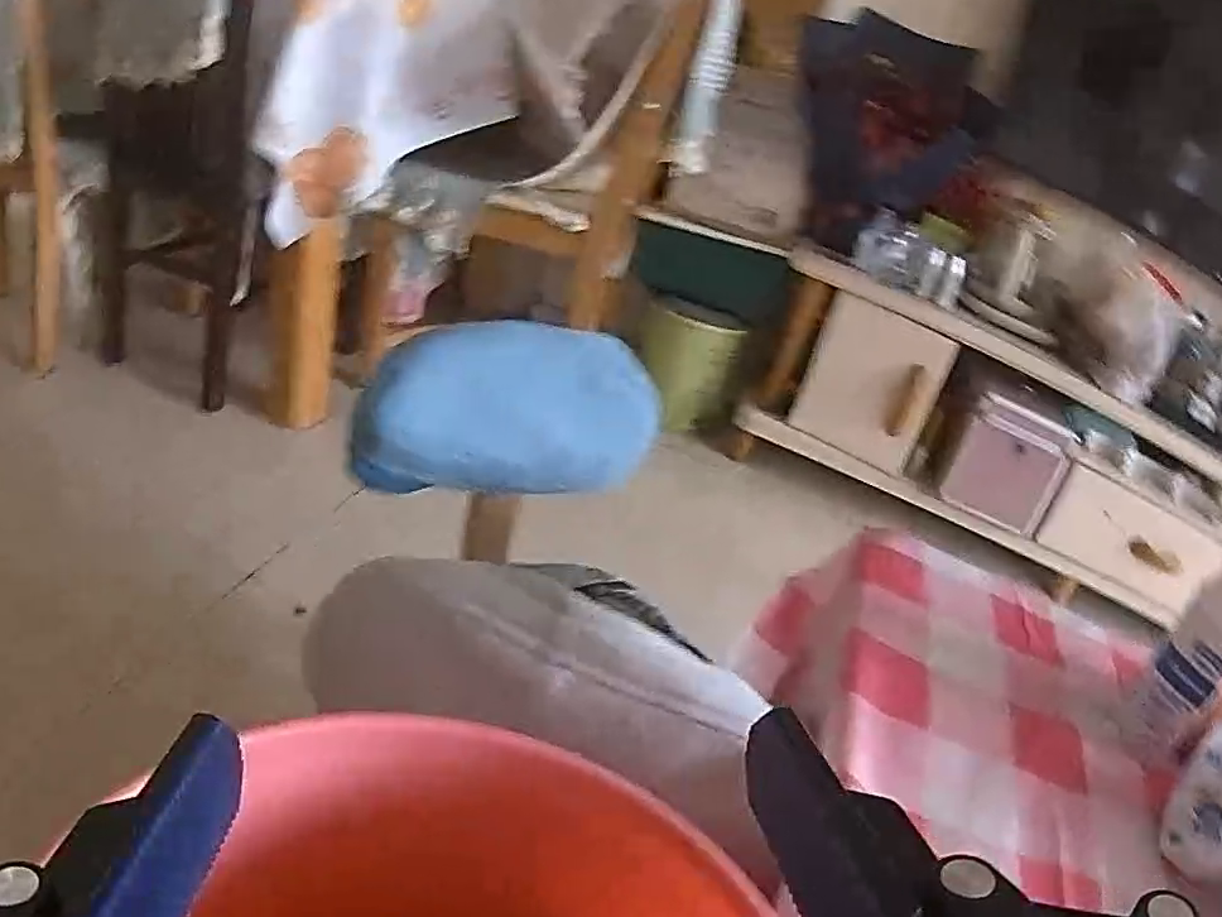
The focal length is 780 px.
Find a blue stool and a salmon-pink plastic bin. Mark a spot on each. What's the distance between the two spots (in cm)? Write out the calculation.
Blue stool: pixel (509, 418), depth: about 56.3 cm
Salmon-pink plastic bin: pixel (622, 898), depth: about 20.6 cm
Difference across the image: about 18.6 cm
Depth difference = 56.3 - 20.6 = 35.7 cm
Total distance = sqrt(difference across the image^2 + depth difference^2) = sqrt(18.6^2 + 35.7^2) = 40.3 cm
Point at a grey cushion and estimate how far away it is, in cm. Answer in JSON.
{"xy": [534, 657], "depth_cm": 31.9}
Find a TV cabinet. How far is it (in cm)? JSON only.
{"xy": [1138, 536], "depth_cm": 113.6}
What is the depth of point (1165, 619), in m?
1.160
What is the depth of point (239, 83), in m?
0.929
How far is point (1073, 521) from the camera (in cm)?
119.1
